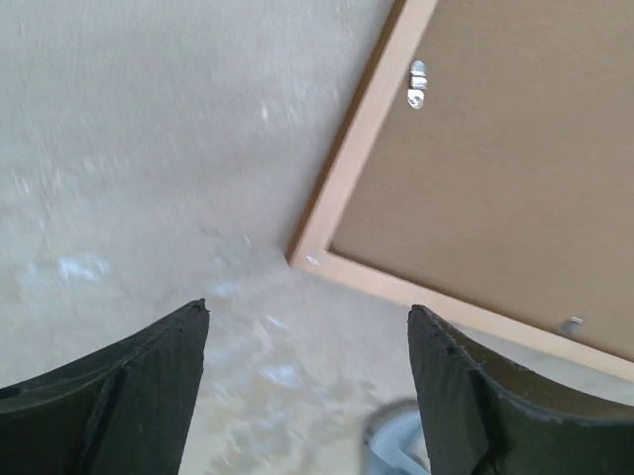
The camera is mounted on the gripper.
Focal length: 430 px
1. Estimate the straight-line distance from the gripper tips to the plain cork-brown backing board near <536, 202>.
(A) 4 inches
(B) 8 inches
(B)
